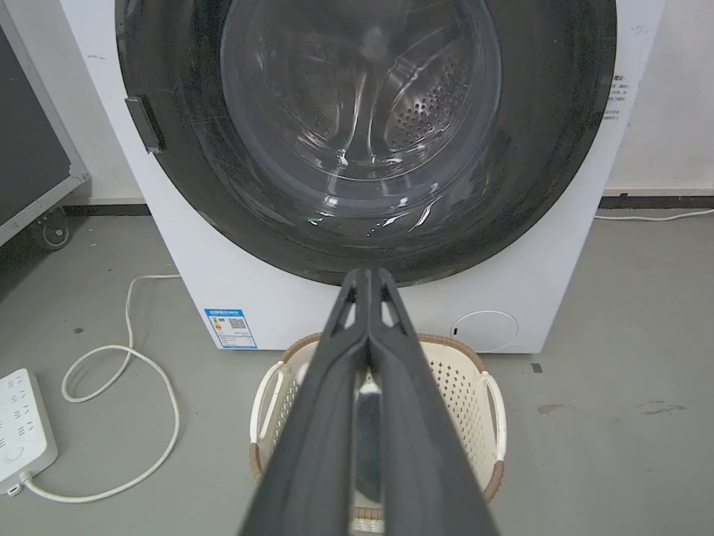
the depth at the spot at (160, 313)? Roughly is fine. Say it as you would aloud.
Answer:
eighty-five centimetres
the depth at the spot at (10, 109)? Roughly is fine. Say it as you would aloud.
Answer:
ninety-three centimetres
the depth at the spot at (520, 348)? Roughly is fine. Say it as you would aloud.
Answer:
sixty-three centimetres
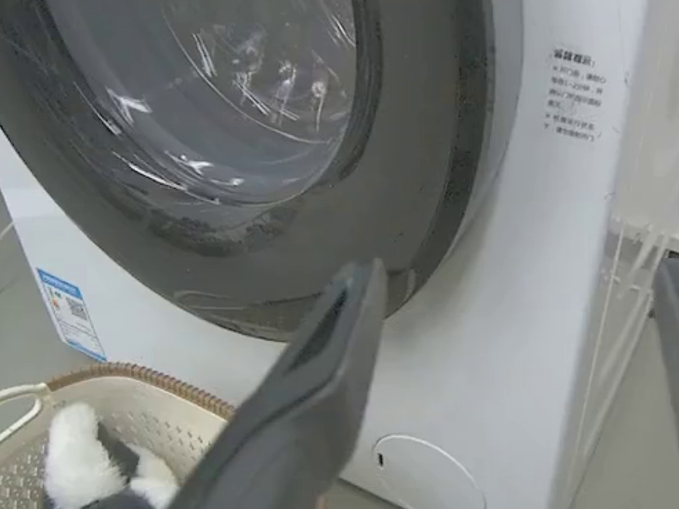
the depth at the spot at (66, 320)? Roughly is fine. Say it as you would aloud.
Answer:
eighty-four centimetres
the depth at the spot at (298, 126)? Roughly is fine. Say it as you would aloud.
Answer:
fifty-four centimetres
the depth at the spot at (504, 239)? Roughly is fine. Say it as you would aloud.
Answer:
forty-one centimetres
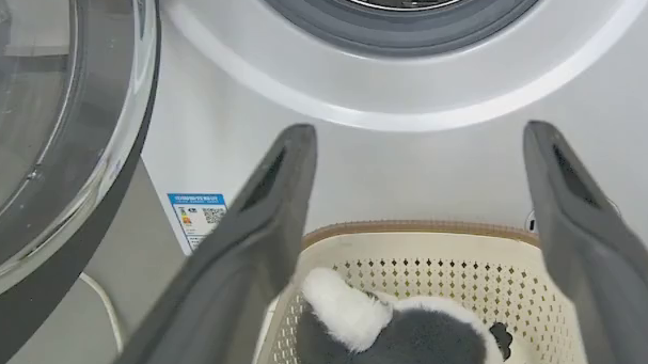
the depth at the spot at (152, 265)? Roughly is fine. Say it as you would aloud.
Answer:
seventy-nine centimetres
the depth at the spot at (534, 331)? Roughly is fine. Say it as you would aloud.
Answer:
fifty-three centimetres
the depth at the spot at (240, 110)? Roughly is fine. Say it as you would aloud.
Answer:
fifty-six centimetres
